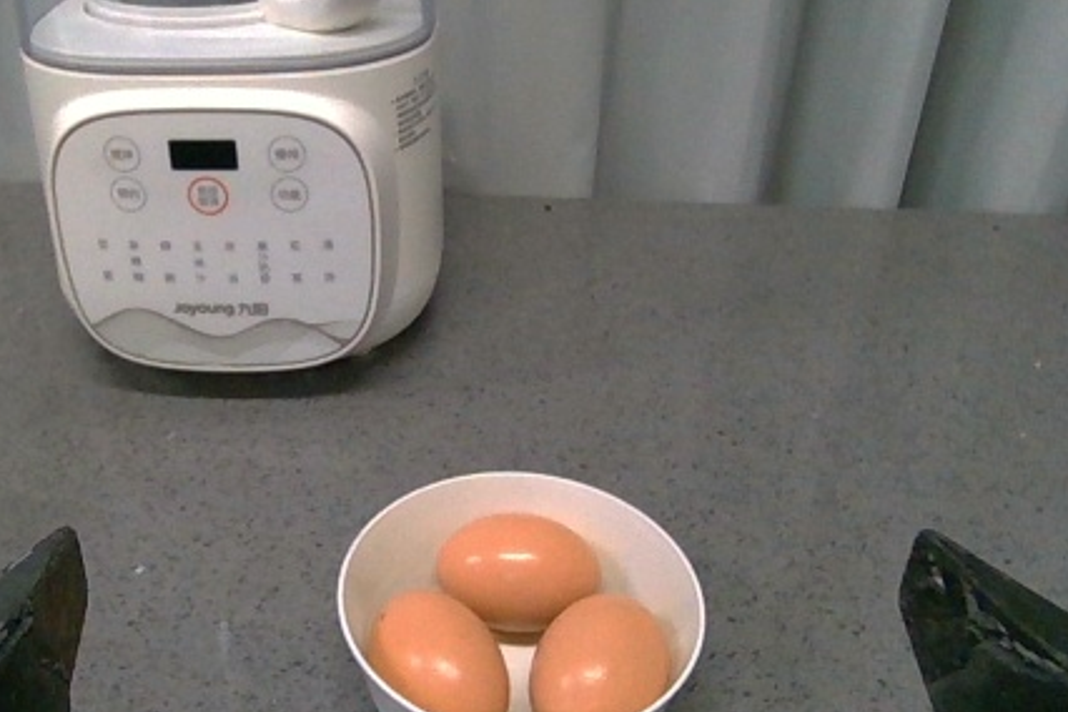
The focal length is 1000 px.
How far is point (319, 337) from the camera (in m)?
0.477
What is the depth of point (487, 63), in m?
0.689
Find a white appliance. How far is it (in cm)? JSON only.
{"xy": [294, 161], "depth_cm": 43.2}
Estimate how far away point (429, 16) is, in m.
0.466
